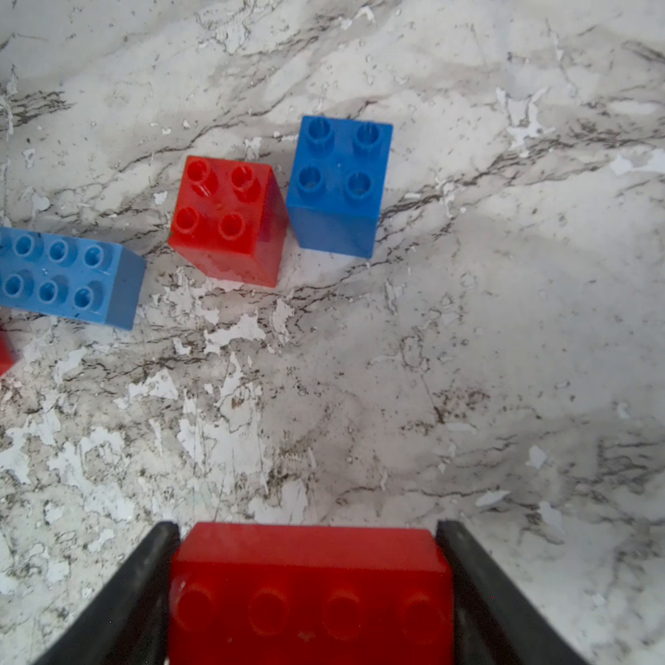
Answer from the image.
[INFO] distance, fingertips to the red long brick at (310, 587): 3 centimeters
